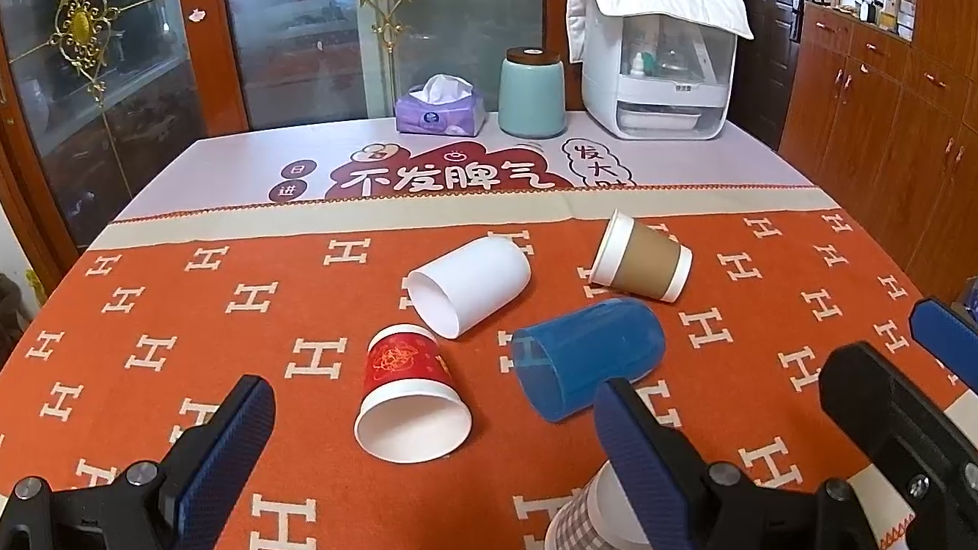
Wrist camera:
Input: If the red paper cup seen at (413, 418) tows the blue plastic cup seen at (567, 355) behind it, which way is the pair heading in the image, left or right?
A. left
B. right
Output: A
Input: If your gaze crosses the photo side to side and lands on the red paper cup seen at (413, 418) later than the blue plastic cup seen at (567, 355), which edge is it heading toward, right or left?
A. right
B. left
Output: B
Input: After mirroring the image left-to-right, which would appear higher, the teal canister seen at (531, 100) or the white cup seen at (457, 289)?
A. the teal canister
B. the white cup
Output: A
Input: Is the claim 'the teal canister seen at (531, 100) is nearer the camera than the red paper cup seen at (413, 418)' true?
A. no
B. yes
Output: A
